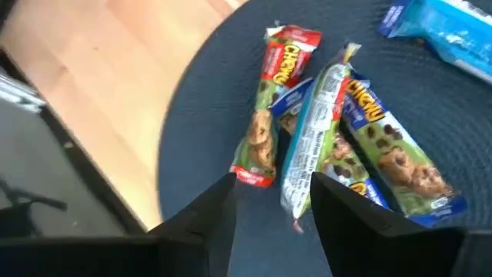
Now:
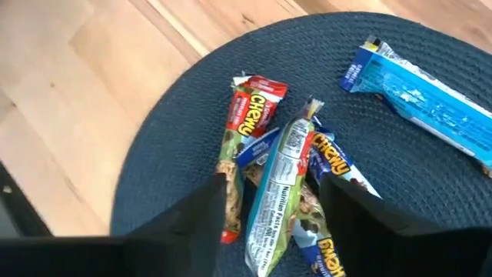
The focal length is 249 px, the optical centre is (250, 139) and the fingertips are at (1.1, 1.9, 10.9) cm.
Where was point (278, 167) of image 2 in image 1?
[313, 113]
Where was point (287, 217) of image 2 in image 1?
[320, 161]
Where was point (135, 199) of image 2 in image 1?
[177, 151]
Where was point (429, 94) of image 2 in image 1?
[478, 33]
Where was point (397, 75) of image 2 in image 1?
[442, 13]
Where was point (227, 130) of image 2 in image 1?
[262, 80]
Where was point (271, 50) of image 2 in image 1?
out of view
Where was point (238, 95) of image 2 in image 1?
[272, 45]
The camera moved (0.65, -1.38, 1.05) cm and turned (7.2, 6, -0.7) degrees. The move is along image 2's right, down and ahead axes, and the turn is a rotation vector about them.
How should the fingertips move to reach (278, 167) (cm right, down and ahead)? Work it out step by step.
Match in image 1: (313, 113)
Lens distortion: small
With the camera's turn undone = (313, 113) rotated by (-7.2, -6, 0.7) degrees = (286, 145)
Disparity in y = 145 - 167 = -22 px
Pixels from centre = 145 - 139 = 6 px
Depth = (focal length * move down - pixels from centre * move ahead) / disparity = (249 * (-1.38) - 6 * 1.05) / (-22) = (-343.62 - 6.3) / (-22) = -349.92 / (-22) = 15.9 cm
Right of the camera = (x - centre x) * depth / focal length = (278 - 250) * 15.9 / 249 = 1.8 cm
Down from the camera = (y - centre y) * depth / focal length = (167 - 139) * 15.9 / 249 = 1.8 cm
Offset = (right, down, depth) - fingertips = (1.8, 1.8, 15.9) - (1.1, 1.9, 10.9) = (0.7, -0.1, 5.0) cm
If I closed now, would that point be between the fingertips? no
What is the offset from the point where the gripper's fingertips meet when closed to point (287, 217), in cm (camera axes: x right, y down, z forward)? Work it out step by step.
Match in image 1: (320, 161)
Lens distortion: small
With the camera's turn undone = (320, 161) rotated by (-7.2, -6, 0.7) degrees = (293, 193)
Disparity in y = 193 - 217 = -24 px
Pixels from centre = 193 - 139 = 54 px
Depth = (focal length * move down - pixels from centre * move ahead) / disparity = (249 * (-1.38) - 54 * 1.05) / (-24) = (-343.62 - 56.7) / (-24) = -400.32 / (-24) = 16.7 cm
Right of the camera = (x - centre x) * depth / focal length = (287 - 250) * 16.7 / 249 = 2.5 cm
Down from the camera = (y - centre y) * depth / focal length = (217 - 139) * 16.7 / 249 = 5.2 cm
Offset = (right, down, depth) - fingertips = (2.5, 5.2, 16.7) - (1.1, 1.9, 10.9) = (1.4, 3.3, 5.8) cm
If I closed now, would that point be between the fingertips? no
